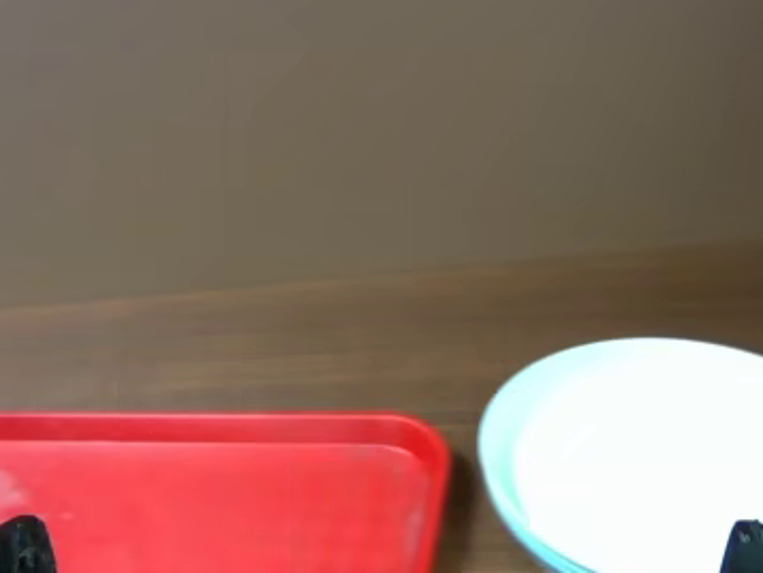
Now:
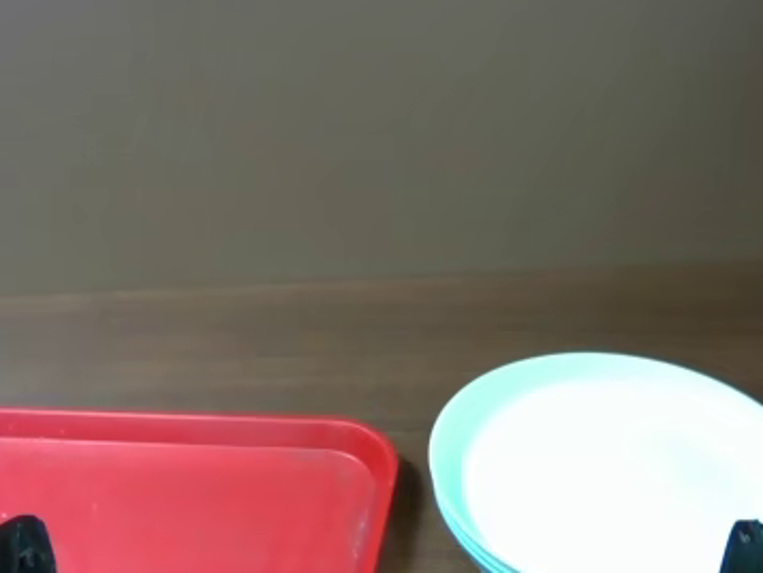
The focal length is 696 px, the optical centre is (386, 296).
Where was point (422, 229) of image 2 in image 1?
[464, 220]
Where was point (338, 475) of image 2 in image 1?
[390, 470]
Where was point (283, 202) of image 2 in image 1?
[324, 199]
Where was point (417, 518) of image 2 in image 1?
[471, 511]
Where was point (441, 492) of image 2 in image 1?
[494, 485]
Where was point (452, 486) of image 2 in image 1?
[505, 478]
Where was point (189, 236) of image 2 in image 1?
[233, 237]
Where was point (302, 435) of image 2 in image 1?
[352, 430]
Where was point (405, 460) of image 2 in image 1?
[456, 453]
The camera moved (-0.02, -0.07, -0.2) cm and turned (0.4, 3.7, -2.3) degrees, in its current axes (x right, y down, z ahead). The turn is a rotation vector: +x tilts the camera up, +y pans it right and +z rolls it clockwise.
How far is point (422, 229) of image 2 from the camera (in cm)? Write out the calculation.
In image 1: (464, 220)
Lens distortion: small
With the camera's turn undone = (464, 220) rotated by (-0.4, -3.7, 2.3) degrees = (422, 228)
Shift in y = 228 - 229 = -1 px, too small to triangulate
Depth by eye ≈ 60.7 cm
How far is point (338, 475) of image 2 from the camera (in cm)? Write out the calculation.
In image 1: (390, 470)
Lens distortion: small
With the camera's turn undone = (390, 470) rotated by (-0.4, -3.7, 2.3) degrees = (338, 475)
Shift in x = 338 - 338 = 0 px, too small to triangulate
Depth by eye ≈ 39.1 cm
